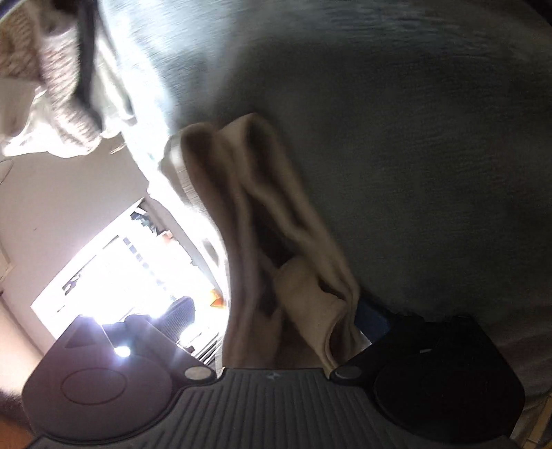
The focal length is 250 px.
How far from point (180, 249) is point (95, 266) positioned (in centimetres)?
110.9

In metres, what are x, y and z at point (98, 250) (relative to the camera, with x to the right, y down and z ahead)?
(-2.012, 0.147, 2.466)

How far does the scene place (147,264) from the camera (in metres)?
2.706

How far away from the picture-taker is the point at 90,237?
1.876 m

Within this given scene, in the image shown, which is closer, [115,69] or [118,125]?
[115,69]

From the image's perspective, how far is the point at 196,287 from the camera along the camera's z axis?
291.2cm

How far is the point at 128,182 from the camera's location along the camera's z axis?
1.960 metres

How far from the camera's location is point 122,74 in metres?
0.242

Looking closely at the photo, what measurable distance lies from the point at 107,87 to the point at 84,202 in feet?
6.947

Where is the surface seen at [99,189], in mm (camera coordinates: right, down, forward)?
(-1527, -421, 1854)

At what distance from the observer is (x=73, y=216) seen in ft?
5.829

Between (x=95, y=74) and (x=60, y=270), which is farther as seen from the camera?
(x=60, y=270)

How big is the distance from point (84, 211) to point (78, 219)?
9.3 centimetres

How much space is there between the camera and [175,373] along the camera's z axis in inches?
2.38

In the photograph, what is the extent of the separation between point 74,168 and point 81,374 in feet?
8.116

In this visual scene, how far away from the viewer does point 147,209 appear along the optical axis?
7.088 feet

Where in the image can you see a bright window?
[120, 269]

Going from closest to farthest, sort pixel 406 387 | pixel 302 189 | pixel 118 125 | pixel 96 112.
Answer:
1. pixel 406 387
2. pixel 302 189
3. pixel 96 112
4. pixel 118 125
